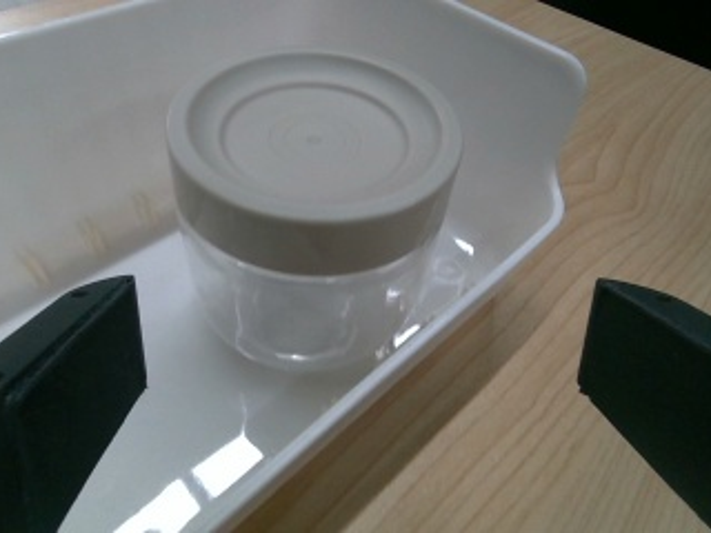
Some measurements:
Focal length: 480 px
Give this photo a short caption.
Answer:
Lidded clear jar in a tray
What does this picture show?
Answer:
A clear jar with a pale lid sits in a white plastic tray on a wood-grain surface, with dark gripper fingers at the left and right edges.
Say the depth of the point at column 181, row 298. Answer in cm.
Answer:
Approximately 19.2 centimeters.
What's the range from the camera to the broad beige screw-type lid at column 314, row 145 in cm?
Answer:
Approximately 13.1 centimeters.
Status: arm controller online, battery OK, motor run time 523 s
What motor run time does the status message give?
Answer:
523 s
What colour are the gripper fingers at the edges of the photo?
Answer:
The gripper fingers are black.
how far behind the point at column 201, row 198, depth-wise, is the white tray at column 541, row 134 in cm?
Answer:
Approximately 6.7 centimeters.
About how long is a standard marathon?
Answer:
About 42 kilometres
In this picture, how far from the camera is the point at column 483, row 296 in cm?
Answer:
Approximately 15.1 centimeters.
